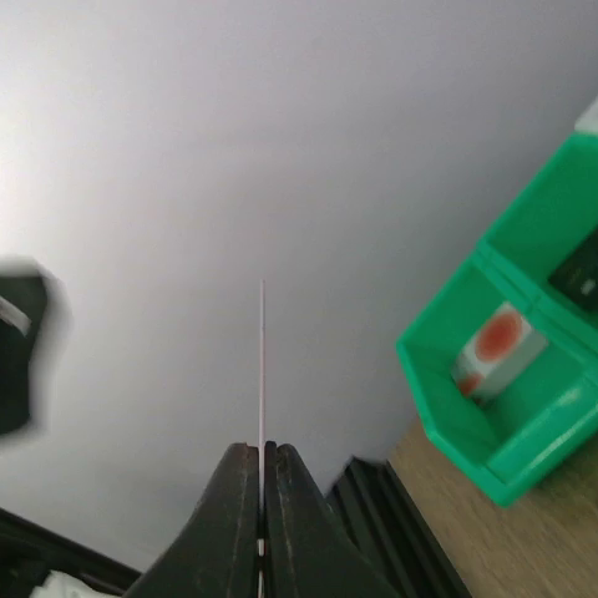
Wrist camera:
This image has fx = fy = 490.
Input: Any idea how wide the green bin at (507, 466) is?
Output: ~11.7 cm.
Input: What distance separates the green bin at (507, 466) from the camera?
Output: ~33.1 cm.
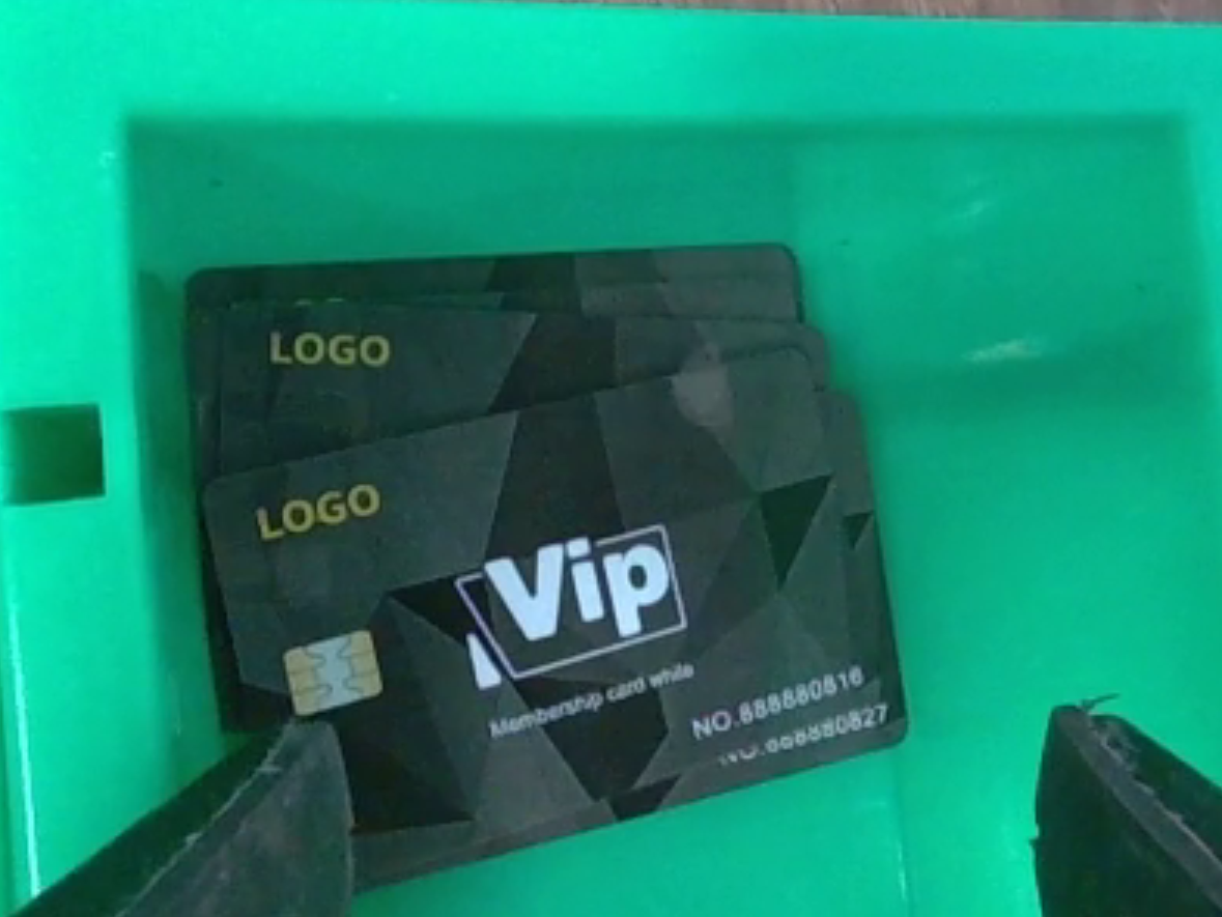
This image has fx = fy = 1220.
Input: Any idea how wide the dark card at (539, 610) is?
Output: ~5.4 cm.
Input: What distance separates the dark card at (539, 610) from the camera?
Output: ~16.4 cm.
